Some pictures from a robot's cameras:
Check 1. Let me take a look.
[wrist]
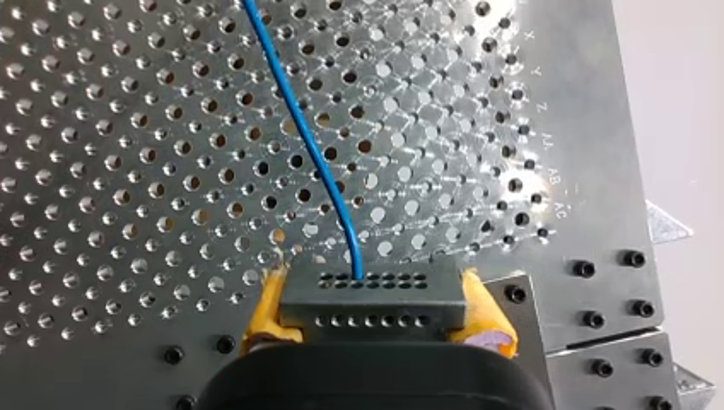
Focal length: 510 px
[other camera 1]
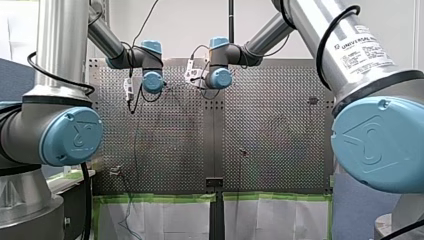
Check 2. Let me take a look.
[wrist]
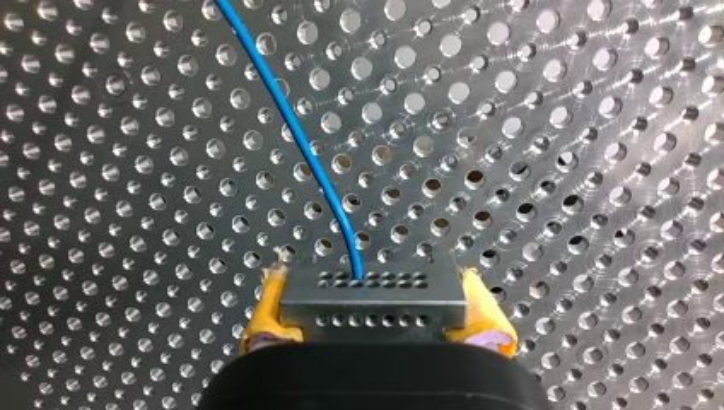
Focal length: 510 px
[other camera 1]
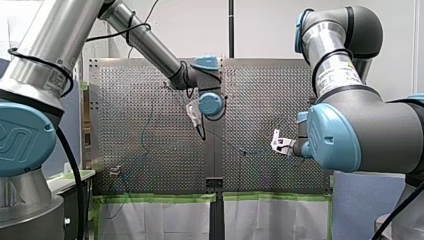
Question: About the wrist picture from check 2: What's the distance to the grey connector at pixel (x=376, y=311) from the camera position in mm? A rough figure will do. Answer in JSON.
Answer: {"result_mm": 113}

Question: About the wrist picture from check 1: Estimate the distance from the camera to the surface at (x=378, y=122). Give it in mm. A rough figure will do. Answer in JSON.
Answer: {"result_mm": 292}

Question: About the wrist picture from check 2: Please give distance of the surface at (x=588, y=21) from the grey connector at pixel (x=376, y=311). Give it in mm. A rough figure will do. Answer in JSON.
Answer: {"result_mm": 166}

